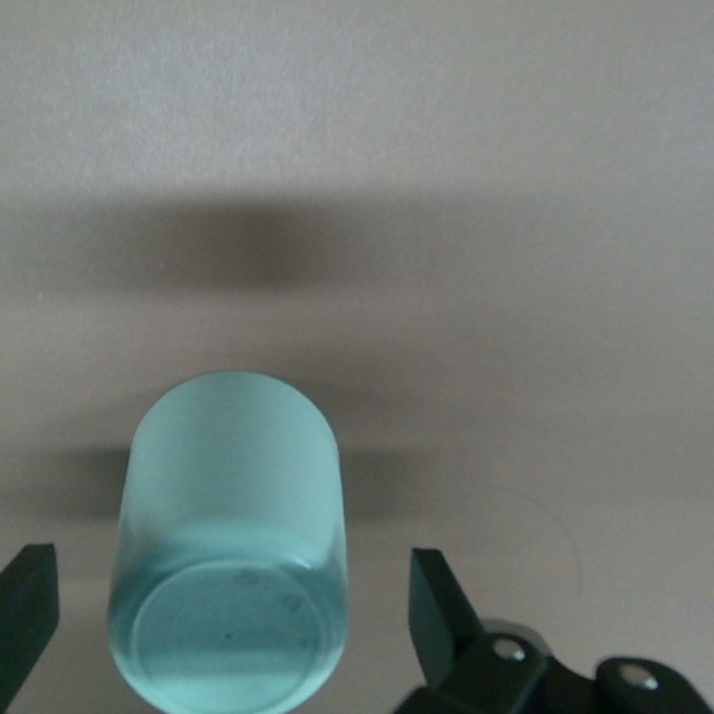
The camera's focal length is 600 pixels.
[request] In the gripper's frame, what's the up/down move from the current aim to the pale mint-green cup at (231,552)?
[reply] Nudge it 1.9 centimeters up.
